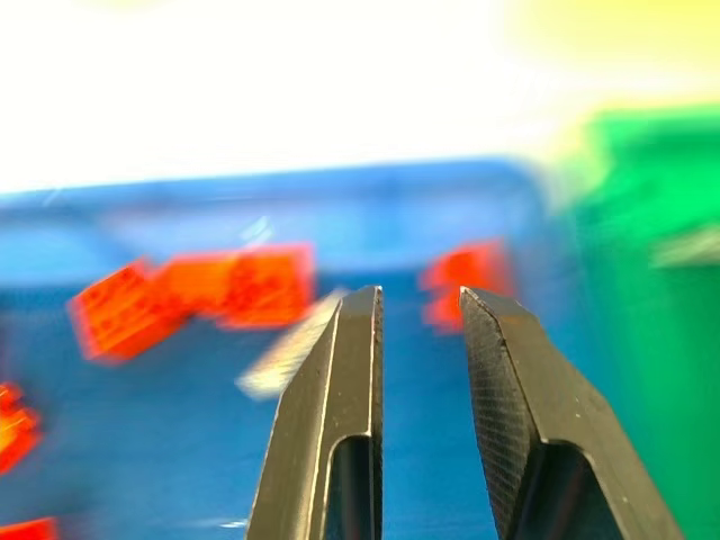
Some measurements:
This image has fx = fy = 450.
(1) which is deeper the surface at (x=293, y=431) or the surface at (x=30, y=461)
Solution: the surface at (x=30, y=461)
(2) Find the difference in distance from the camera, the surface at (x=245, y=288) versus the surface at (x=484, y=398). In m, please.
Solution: 0.107 m
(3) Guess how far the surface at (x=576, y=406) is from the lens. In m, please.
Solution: 0.061 m
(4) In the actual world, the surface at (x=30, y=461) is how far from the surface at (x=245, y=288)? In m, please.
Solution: 0.114 m
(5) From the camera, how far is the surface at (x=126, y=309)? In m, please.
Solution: 0.186 m
